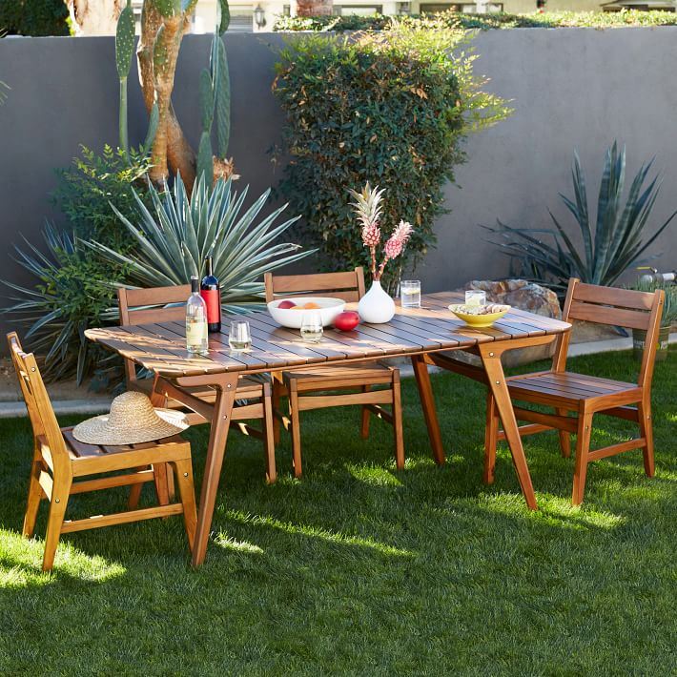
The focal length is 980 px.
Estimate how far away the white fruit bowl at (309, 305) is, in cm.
392.8
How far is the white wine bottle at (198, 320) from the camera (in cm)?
353.0
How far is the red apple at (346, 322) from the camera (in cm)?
386.7
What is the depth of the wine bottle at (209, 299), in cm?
390.4
